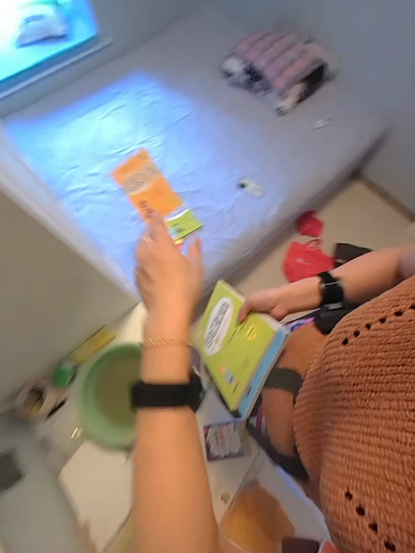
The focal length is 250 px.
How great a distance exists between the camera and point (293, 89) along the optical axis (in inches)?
57.96

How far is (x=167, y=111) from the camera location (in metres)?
1.522

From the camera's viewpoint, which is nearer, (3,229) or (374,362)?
(374,362)

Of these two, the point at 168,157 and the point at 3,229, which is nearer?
the point at 3,229

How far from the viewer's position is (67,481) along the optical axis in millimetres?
752

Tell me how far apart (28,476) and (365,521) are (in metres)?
0.885

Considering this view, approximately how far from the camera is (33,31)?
144.9cm

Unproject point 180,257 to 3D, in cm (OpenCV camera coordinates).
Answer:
(-3.0, -2.1, 27.0)

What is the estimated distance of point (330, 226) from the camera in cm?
176.4

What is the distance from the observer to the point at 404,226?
1719 millimetres

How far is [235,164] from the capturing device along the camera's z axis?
172.9cm

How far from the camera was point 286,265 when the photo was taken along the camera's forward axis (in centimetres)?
161.4

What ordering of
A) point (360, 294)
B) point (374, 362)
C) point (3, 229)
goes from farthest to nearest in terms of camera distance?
point (3, 229)
point (360, 294)
point (374, 362)

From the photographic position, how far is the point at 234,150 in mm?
1667

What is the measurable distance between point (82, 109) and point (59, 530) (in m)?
2.054

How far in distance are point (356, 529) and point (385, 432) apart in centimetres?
7.0

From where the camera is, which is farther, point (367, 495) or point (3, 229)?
point (3, 229)

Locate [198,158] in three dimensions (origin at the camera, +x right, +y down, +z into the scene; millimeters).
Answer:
(-63, -808, 1684)

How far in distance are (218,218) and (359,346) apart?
1.245m

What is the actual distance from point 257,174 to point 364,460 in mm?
1830

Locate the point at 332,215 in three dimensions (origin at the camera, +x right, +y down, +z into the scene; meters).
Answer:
(0.893, -0.433, 1.761)

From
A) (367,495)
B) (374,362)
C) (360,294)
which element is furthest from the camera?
(360,294)

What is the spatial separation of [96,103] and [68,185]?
1.919 ft
